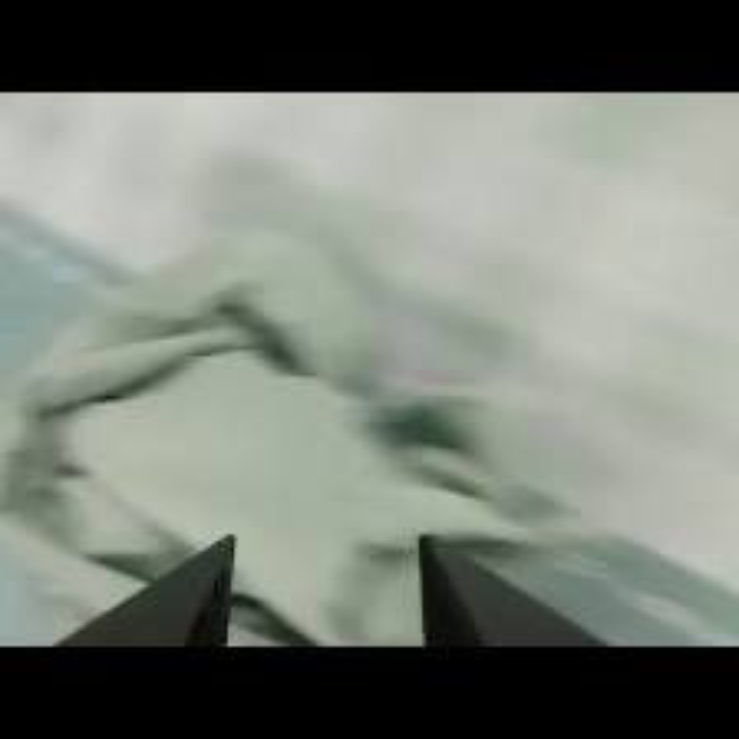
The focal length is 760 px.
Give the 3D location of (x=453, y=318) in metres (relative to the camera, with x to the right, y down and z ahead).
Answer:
(0.056, -0.039, 0.320)

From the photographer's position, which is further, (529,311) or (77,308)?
(77,308)

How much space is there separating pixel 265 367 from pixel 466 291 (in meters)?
0.11

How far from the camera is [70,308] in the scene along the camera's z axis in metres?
0.45

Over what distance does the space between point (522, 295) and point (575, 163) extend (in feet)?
0.17

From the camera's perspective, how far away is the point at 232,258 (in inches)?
14.92

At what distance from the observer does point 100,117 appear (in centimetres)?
43.0

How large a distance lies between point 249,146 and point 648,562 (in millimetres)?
261

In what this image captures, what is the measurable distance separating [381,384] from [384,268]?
51mm

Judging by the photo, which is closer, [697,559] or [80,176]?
[697,559]

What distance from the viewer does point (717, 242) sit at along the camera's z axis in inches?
10.44

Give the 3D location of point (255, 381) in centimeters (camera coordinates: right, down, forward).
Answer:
(-3.2, -1.5, 37.3)

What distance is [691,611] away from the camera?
0.28 m

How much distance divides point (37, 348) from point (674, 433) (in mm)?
363

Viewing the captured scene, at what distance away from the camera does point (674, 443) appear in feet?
0.92

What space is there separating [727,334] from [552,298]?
0.06 metres

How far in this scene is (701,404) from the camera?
10.78 inches

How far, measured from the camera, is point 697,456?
0.905 feet

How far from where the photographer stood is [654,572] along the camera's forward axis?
0.935ft

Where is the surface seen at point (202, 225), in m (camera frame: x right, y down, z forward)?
(-0.061, -0.096, 0.391)

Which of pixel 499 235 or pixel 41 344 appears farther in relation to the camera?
pixel 41 344
